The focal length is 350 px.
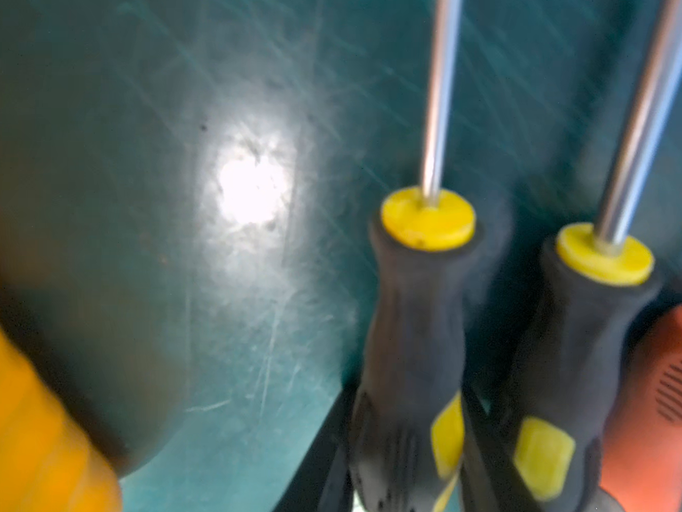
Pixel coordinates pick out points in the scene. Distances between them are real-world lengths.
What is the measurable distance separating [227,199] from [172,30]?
0.03m

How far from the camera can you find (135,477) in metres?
0.13

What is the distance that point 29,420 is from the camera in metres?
0.09

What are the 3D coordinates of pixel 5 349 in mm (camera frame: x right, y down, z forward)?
(-68, 17, 85)

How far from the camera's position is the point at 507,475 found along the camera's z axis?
0.212ft

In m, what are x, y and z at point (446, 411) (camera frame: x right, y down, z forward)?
(0.021, 0.028, 0.066)

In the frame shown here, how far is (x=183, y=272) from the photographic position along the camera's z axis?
7.7 cm

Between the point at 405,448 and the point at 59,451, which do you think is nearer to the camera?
the point at 405,448

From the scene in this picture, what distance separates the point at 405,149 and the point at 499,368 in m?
0.06

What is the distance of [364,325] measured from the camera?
81mm

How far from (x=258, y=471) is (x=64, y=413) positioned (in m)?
0.06

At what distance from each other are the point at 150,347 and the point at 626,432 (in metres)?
0.11

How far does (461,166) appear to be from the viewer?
0.183ft

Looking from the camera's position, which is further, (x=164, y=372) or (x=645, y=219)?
(x=164, y=372)

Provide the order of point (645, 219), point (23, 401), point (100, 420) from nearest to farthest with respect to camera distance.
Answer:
point (645, 219)
point (23, 401)
point (100, 420)

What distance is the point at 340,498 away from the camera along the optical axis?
81mm

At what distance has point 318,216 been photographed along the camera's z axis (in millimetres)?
65

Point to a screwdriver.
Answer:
[414,311]
